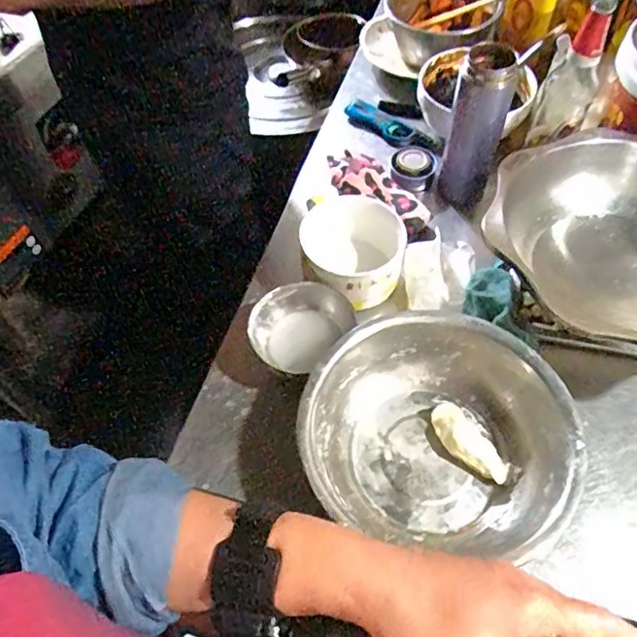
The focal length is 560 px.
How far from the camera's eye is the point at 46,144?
123.6 centimetres

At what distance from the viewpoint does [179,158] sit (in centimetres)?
137.1

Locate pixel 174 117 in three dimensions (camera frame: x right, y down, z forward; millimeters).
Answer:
(-329, -458, 1304)

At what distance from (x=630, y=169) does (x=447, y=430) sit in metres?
0.40

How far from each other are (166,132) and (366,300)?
0.85 meters

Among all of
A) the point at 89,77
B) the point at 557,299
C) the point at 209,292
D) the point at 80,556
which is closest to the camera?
the point at 80,556

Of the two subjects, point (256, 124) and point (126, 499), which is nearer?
point (126, 499)

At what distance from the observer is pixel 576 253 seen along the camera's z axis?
738 millimetres

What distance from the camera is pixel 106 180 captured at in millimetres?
1336

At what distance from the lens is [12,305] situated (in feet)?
4.75

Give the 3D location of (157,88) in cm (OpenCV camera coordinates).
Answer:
(-34.6, -49.4, 123.1)

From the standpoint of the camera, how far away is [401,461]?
2.020 feet

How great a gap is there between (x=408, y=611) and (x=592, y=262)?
59.2 centimetres

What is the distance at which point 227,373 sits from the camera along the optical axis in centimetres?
68.1

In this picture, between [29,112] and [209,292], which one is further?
[209,292]

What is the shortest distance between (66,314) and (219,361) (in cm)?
99.6

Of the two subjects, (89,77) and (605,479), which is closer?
(605,479)

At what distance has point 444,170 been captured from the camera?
2.685 feet

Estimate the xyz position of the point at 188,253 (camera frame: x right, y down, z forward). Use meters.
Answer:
(-0.358, -0.178, 1.567)

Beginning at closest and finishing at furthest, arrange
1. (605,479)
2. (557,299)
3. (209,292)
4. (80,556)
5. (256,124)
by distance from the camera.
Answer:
(80,556) < (605,479) < (557,299) < (256,124) < (209,292)

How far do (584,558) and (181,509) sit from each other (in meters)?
0.44

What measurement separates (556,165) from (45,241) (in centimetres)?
112.0

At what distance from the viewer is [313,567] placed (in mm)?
296
